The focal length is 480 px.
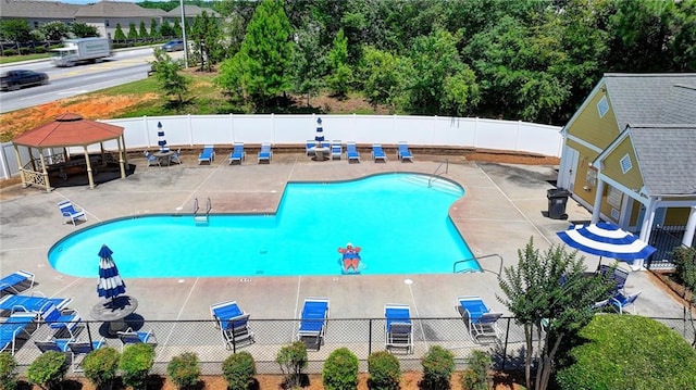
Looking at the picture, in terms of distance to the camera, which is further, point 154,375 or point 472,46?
point 472,46

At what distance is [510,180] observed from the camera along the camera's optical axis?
23.8 m

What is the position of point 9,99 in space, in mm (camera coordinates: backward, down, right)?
(-36812, -7351, -26020)

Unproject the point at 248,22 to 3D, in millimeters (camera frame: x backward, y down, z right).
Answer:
(-41625, -15018, -8642)

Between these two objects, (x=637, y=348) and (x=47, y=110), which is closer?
(x=637, y=348)

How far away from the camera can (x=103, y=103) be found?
34781 millimetres

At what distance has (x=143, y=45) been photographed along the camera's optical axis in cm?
7994

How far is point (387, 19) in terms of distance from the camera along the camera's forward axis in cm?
4306

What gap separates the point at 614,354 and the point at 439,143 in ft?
64.2

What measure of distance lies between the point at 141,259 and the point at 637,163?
17300mm

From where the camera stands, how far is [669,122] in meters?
17.5

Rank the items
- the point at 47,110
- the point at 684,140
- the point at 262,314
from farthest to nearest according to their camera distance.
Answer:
1. the point at 47,110
2. the point at 684,140
3. the point at 262,314

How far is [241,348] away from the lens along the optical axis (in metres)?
11.6

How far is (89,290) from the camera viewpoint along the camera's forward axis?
14.1 metres

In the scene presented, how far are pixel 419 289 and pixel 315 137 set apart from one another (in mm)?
15318

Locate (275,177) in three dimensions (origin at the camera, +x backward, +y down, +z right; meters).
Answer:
(-24.30, -0.88, -3.67)

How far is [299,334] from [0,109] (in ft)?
108

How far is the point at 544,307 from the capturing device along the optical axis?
355 inches

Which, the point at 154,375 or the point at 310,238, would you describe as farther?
the point at 310,238

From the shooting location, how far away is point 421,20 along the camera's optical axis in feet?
136

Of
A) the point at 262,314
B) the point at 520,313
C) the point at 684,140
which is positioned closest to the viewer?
the point at 520,313

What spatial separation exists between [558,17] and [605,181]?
19.9 metres

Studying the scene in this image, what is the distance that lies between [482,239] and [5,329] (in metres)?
14.5
